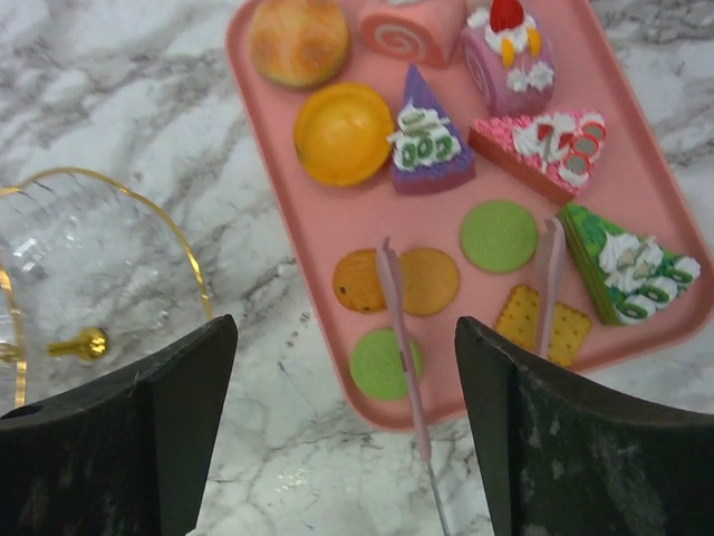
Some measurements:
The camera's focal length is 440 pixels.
From the camera's view, to which side is the purple wedge cake at (432, 161) displaced from the gripper, right or left?
right
If the image is split into two equal columns numbered 0 and 1 from the left, which holds the pink wedge cake at (551, 151), column 0 or column 1?
column 1
In standard pixel coordinates, does the pink roll cake at (409, 30) have a larger x-coordinate than the pink wedge cake at (551, 151)?
no
If the items were numbered upward starting from the bottom of the picture, which of the purple wedge cake at (432, 161) or the pink roll cake at (409, 30) gets the smaller number?
the purple wedge cake
Suppose the gripper picks items starting from the bottom of the frame and working up. Which of the purple wedge cake at (432, 161) or the pink roll cake at (409, 30) does it pick first?
the purple wedge cake
